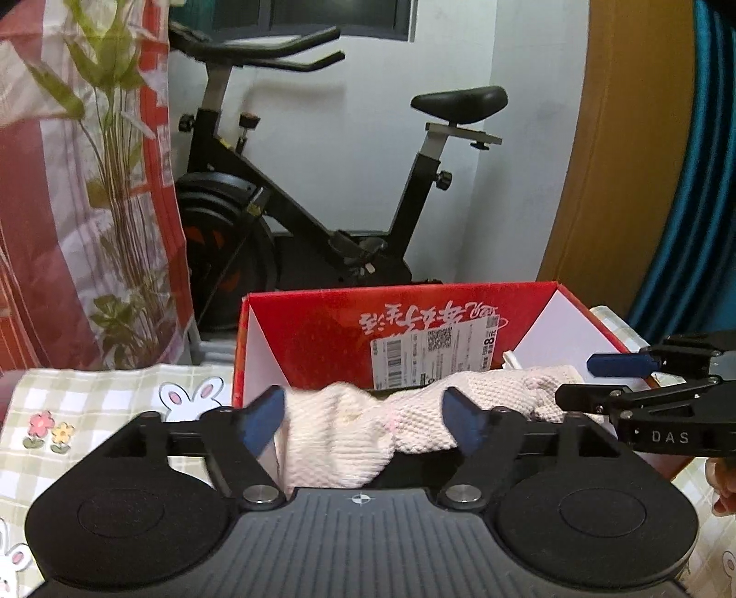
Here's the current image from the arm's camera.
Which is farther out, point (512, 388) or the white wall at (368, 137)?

The white wall at (368, 137) is more distant.

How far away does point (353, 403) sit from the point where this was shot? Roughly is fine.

Maybe 8 inches.

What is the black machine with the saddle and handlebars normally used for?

It is used for pedalling in place to get exercise indoors.

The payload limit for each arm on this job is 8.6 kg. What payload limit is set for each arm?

8.6 kg per arm

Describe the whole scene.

An open red box with white inner sides sits on a checked cloth decorated with rabbits and flowers, and cream textured fabric lies inside it. Black gripper parts fill the bottom of the view, and another black gripper reaches in from the right. Behind the box are an exercise bike, a pale wall, a blue curtain and a hanging with a plant design.

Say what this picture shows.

Two black grippers are at an open red box holding cream textured fabric, with an exercise bike in the background.

